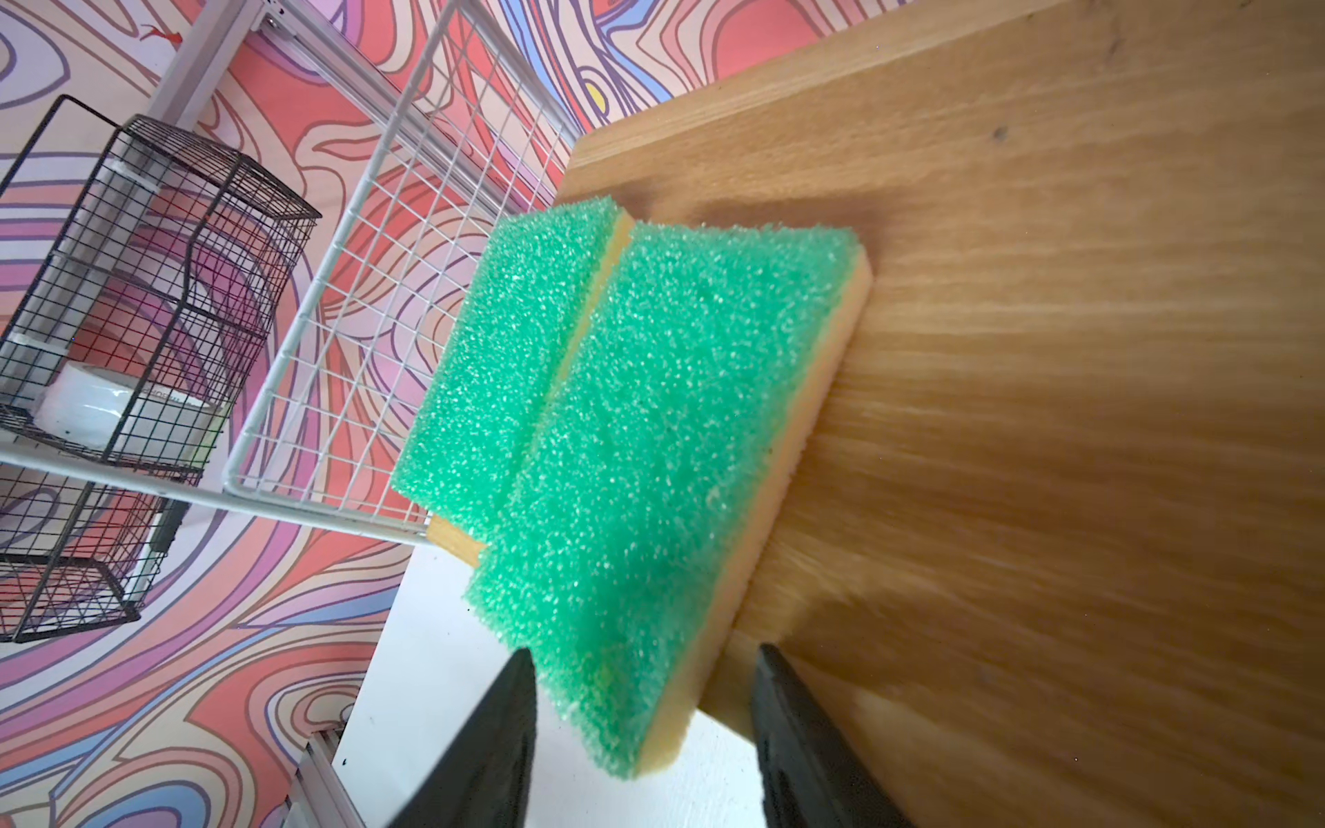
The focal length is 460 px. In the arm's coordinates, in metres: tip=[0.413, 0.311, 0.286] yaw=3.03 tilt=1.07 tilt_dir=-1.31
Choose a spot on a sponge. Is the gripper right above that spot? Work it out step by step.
Sponge: at (614, 570)
Spot straight below the gripper: (629, 678)
Offset right in the image ≈ 0.000 m
Offset up in the image ≈ 0.019 m
Image right, in the arm's axes = (cos(yaw), sin(yaw)) = (cos(3.03), sin(3.03)) = (-0.994, 0.111)
Image up, in the arm's axes = (-sin(yaw), cos(yaw)) = (-0.111, -0.994)
Move = offset right × image right + offset up × image up = 0.000 × (-0.994, 0.111) + 0.019 × (-0.111, -0.994) = (-0.002, -0.019) m
Goal = tip + move = (0.413, 0.311) + (-0.002, -0.019) = (0.411, 0.292) m
Length of the move = √((-0.002)² + (-0.019)²) = 0.019 m
Lined up (within 0.02 m)? 0.019 < 0.02, so yes
